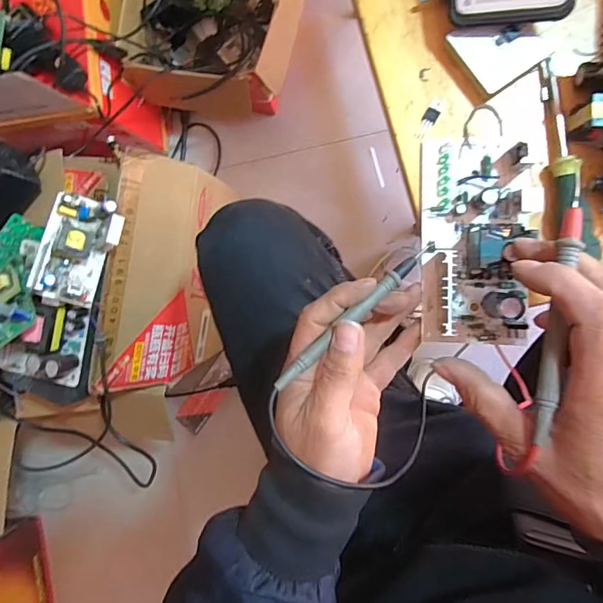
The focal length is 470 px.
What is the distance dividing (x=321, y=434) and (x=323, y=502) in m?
0.042

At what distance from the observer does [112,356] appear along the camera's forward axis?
0.588 metres

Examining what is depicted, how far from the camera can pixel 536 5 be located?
29.3 centimetres

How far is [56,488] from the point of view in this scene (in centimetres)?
97.9

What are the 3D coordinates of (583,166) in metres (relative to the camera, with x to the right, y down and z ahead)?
(0.195, -0.096, 0.324)

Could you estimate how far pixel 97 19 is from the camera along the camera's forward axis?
679mm

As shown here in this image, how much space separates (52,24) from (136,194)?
0.324 meters

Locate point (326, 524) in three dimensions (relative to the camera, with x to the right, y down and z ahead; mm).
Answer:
(15, 138, 314)

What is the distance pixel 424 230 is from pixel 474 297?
5.9cm

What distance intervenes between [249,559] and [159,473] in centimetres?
73.4

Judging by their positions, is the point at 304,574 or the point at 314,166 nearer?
the point at 304,574

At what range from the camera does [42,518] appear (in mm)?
978

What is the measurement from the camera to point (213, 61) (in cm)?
81.8

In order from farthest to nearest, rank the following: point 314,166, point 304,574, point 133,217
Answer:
point 314,166 → point 133,217 → point 304,574

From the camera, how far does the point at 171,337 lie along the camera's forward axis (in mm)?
654

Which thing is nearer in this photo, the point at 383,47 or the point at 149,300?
the point at 383,47

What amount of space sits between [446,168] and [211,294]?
237 mm

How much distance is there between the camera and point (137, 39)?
77.2cm

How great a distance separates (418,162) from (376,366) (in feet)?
0.504

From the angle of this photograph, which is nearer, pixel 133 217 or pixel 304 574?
pixel 304 574

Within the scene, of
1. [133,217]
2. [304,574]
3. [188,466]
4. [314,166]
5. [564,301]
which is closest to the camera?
[564,301]

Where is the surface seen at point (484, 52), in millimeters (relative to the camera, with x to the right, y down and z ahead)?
(127, -175, 315)

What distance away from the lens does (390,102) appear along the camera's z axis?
34.0 centimetres
